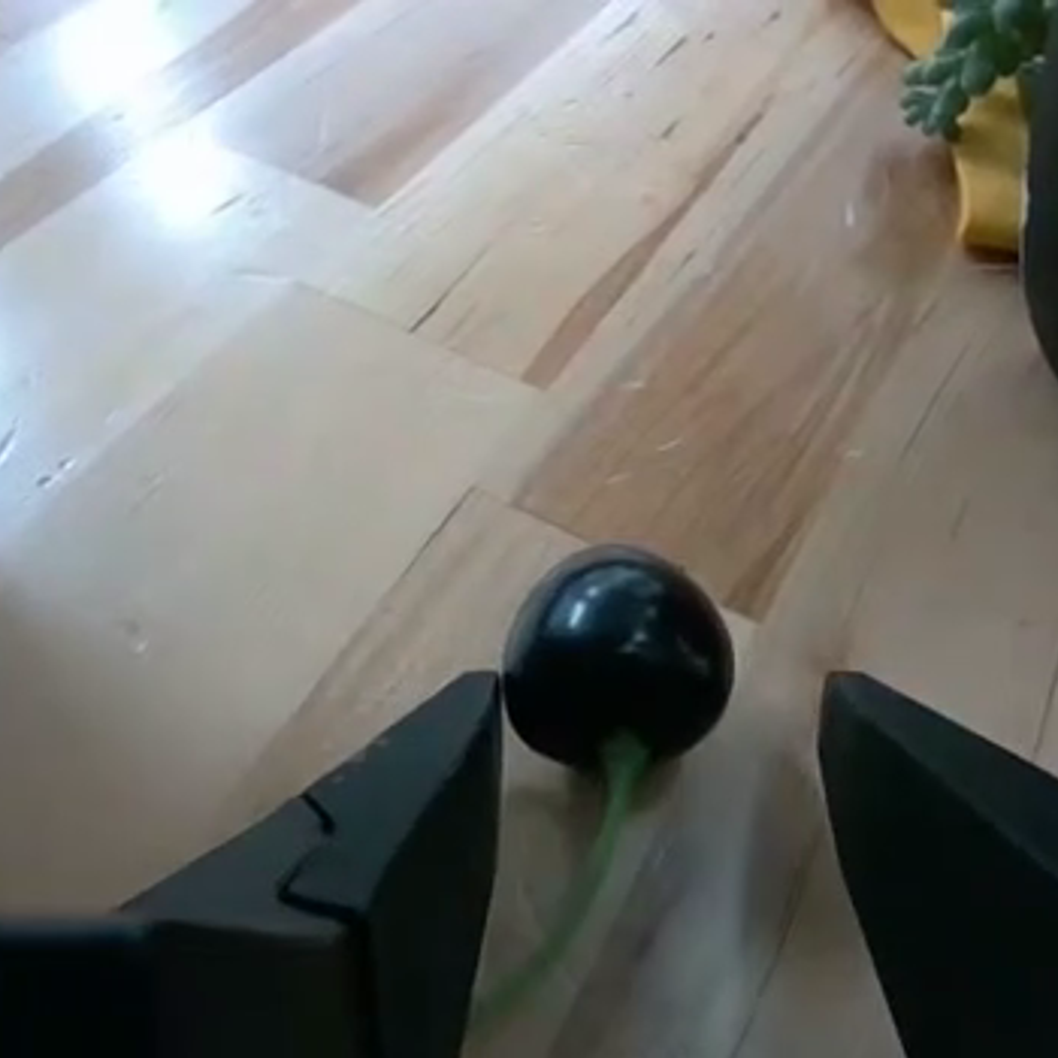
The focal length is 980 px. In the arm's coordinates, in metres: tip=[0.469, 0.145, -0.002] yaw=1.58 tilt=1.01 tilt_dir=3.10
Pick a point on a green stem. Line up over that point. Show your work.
Green stem: at (627, 760)
Spot straight below the gripper: (680, 722)
Offset right in the picture ≈ -0.006 m
Offset up in the picture ≈ -0.004 m
Picture right, in the arm's axes = (cos(yaw), sin(yaw)) = (cos(1.58), sin(1.58)) = (-0.009, 1.000)
Picture up, in the arm's axes = (-sin(yaw), cos(yaw)) = (-1.000, -0.009)
Move = offset right × picture right + offset up × picture up = -0.006 × (-0.009, 1.000) + (-0.004) × (-1.000, -0.009) = (0.004, -0.006) m
Goal = tip + move = (0.469, 0.145) + (0.004, -0.006) = (0.473, 0.139) m
Distance to move = √(0.004² + (-0.006)²) = 0.007 m
Lined up before the move (within 0.02 m)? 0.007 < 0.02, so yes
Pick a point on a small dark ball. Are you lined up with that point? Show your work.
Small dark ball: at (621, 639)
Spot straight below the gripper: (680, 722)
Offset right in the picture ≈ -0.007 m
Offset up in the picture ≈ 0.005 m
Picture right, in the arm's axes = (cos(yaw), sin(yaw)) = (cos(1.58), sin(1.58)) = (-0.009, 1.000)
Picture up, in the arm's axes = (-sin(yaw), cos(yaw)) = (-1.000, -0.009)
Move = offset right × picture right + offset up × picture up = -0.007 × (-0.009, 1.000) + 0.005 × (-1.000, -0.009) = (-0.005, -0.007) m
Goal = tip + move = (0.469, 0.145) + (-0.005, -0.007) = (0.464, 0.138) m
Distance to move = √((-0.005)² + (-0.007)²) = 0.009 m
Lined up (within 0.02 m)? 0.009 < 0.02, so yes
